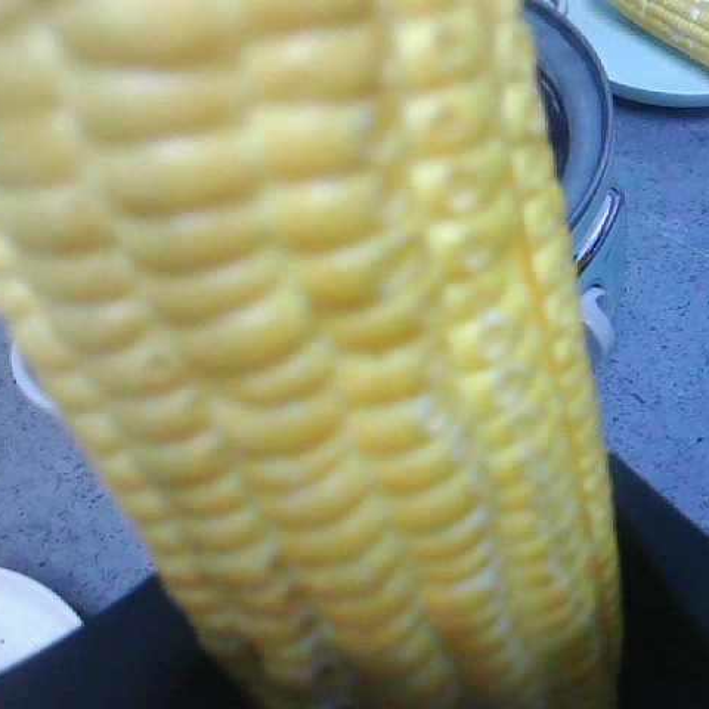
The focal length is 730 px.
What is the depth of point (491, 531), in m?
0.073
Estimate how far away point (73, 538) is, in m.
0.346
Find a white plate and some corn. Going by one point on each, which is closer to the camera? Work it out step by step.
White plate: pixel (649, 73), depth ≈ 49.3 cm
Corn: pixel (278, 265), depth ≈ 5.8 cm
Compare the depths: 5.8 < 49.3
Closer: corn
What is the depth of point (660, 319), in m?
0.373
